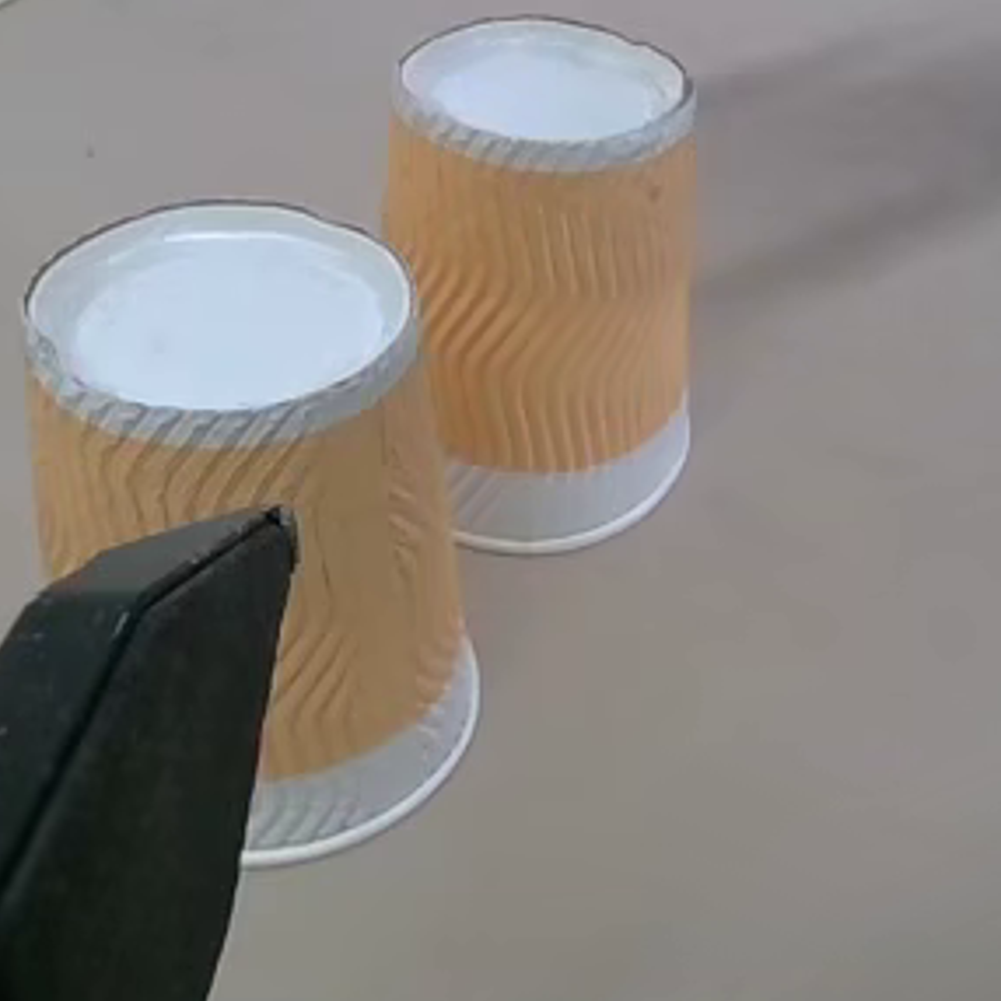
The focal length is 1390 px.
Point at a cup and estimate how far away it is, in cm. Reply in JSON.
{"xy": [544, 134], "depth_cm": 23.6}
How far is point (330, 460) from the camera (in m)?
0.192
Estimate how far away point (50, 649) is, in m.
0.072
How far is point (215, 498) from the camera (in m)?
0.182
